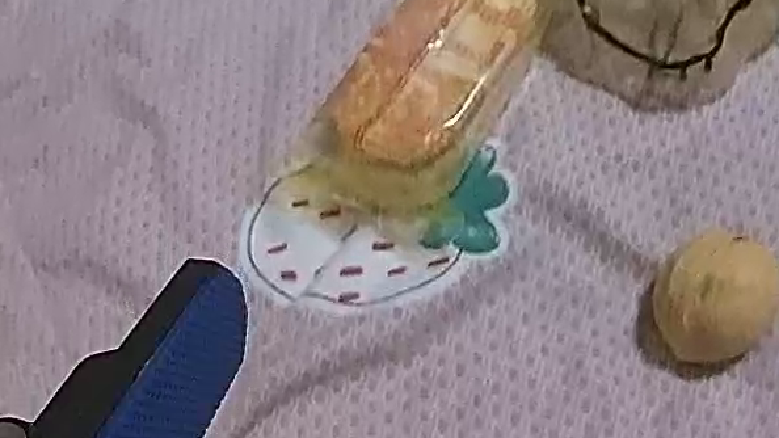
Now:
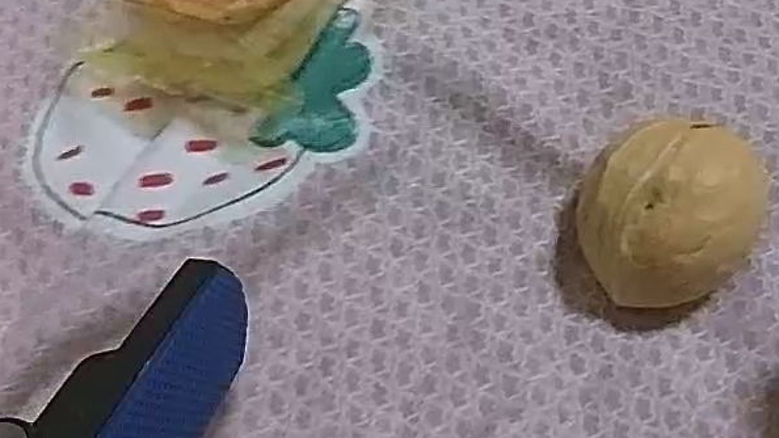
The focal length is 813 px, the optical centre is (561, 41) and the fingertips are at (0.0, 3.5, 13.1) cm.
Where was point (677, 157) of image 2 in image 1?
[722, 262]
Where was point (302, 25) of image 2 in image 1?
[458, 161]
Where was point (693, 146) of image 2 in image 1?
[733, 254]
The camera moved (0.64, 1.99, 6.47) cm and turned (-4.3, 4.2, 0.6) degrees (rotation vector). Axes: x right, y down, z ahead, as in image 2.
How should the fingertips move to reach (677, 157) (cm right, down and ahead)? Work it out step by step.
Same point in image 1: (722, 262)
Lens distortion: too large to triangulate
Depth by eye ≈ 13.5 cm
Right of the camera = (x − centre x) × depth / focal length = (677 − 561) × 13.5 / 813 = 1.9 cm
Down from the camera = (y − centre y) × depth / focal length = (157 − 41) × 13.5 / 813 = 1.9 cm
From the fingertips = (right, down, depth) − fingertips = (1.9, 1.9, 13.5) − (0.0, 3.5, 13.1) = (1.9, -1.6, 0.4) cm
If I closed now, would that point be between the fingertips? maybe
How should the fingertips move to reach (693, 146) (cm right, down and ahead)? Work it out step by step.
Same point in image 1: (733, 254)
Lens distortion: too large to triangulate
Depth by eye ≈ 13.7 cm
Right of the camera = (x − centre x) × depth / focal length = (693 − 561) × 13.7 / 813 = 2.2 cm
Down from the camera = (y − centre y) × depth / focal length = (146 − 41) × 13.7 / 813 = 1.8 cm
From the fingertips = (right, down, depth) − fingertips = (2.2, 1.8, 13.7) − (0.0, 3.5, 13.1) = (2.2, -1.7, 0.6) cm
If I closed now, would that point be between the fingertips? maybe
